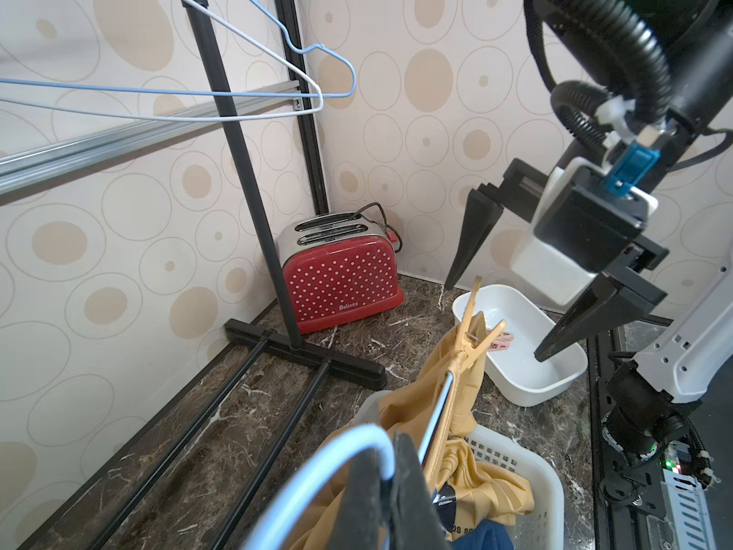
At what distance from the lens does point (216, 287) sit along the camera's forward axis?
0.701 meters

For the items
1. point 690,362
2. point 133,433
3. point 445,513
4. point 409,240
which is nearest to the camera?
point 445,513

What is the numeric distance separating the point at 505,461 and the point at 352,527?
1.372ft

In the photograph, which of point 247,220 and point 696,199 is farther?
point 247,220

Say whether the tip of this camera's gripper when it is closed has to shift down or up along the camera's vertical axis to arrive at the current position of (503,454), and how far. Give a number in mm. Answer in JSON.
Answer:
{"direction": "down", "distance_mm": 168}

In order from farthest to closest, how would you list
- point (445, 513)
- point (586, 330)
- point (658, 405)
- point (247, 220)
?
point (247, 220)
point (658, 405)
point (445, 513)
point (586, 330)

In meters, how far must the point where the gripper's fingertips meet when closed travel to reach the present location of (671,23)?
0.216

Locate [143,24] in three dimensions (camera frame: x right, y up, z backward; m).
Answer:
(-0.334, 0.353, -0.484)

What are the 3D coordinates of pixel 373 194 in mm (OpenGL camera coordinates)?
(22, 208, -845)

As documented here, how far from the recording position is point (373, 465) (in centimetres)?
7.7

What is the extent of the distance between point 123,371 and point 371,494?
0.670 meters

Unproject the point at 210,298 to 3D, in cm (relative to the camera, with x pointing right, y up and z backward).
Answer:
(-33.9, -4.8, -69.3)

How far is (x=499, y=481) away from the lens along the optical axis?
1.111ft

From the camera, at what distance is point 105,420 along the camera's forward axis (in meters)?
0.559

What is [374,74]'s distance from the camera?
0.678 meters

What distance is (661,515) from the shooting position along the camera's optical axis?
15.16 inches

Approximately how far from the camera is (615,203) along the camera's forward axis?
0.126 metres

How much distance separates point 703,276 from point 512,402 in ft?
1.516

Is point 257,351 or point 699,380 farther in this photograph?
point 257,351

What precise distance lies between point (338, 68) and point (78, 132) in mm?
497

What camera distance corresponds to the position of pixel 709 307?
0.321 meters

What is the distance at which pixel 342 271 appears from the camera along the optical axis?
64.7 centimetres

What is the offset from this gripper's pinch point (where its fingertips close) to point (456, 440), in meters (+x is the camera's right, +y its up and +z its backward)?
(0.106, -0.140, -0.277)

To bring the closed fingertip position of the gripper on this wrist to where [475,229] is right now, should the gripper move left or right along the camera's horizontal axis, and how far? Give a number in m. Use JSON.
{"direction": "right", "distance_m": 0.073}

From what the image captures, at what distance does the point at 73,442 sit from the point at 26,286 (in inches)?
10.00

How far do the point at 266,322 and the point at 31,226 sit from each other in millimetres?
424
